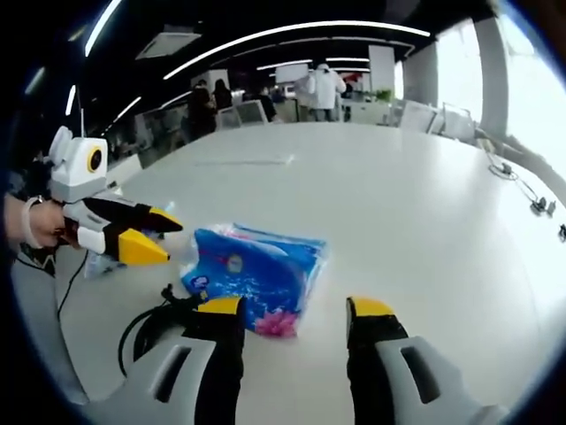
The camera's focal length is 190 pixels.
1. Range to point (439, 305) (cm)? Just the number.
11.8
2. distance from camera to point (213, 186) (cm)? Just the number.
36.1
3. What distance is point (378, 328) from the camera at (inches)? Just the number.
2.6
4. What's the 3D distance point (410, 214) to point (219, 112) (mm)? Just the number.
3058
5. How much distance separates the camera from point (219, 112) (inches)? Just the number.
97.2
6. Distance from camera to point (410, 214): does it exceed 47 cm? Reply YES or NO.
NO
